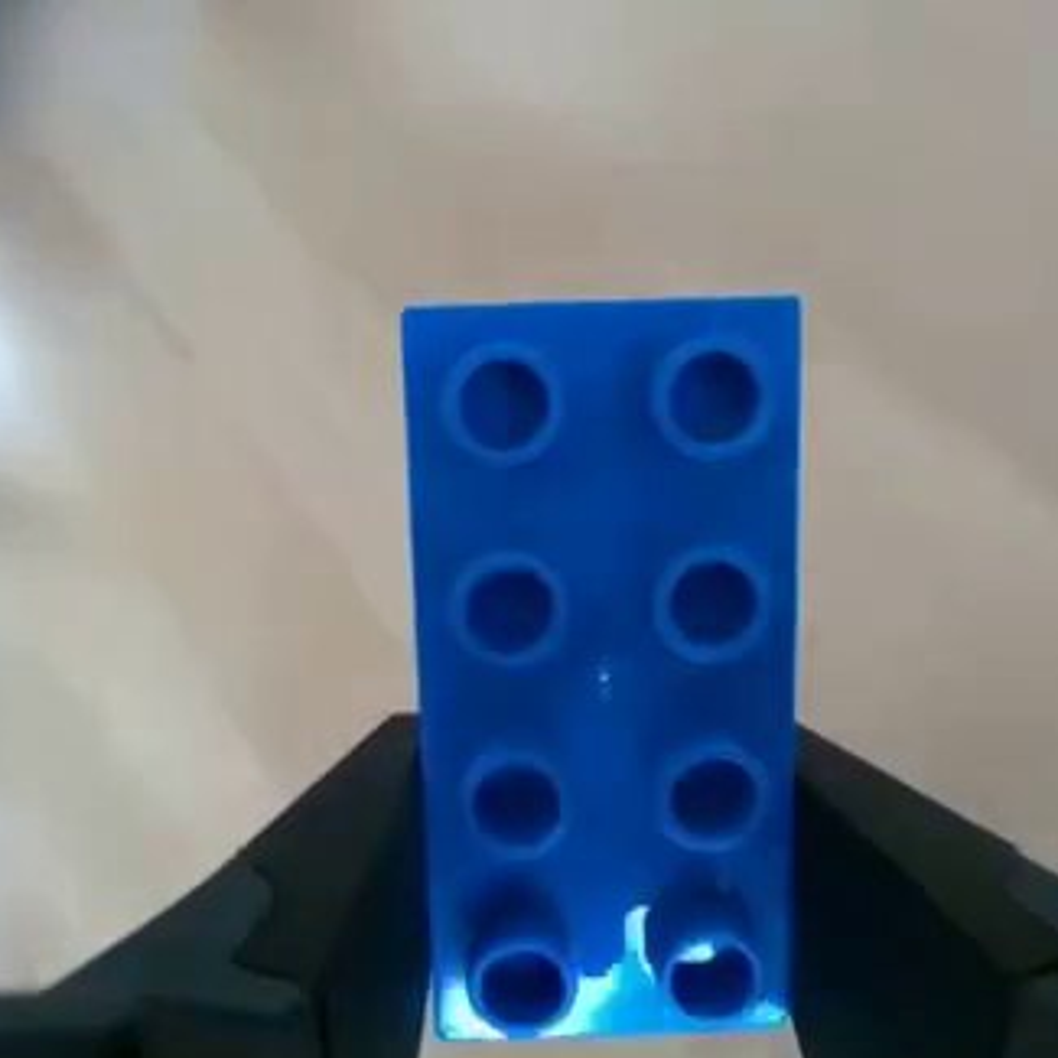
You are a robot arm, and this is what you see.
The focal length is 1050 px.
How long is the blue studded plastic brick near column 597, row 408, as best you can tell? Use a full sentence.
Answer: The physical length of the blue studded plastic brick near column 597, row 408 comes to roughly 6.0 centimetres.
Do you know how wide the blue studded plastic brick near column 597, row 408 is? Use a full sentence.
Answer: Width-wise, the blue studded plastic brick near column 597, row 408 comes in at 3.0 centimetres.
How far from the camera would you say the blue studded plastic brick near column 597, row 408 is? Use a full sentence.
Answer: From the viewpoint of this photo, the blue studded plastic brick near column 597, row 408 is 8.1 centimetres away.
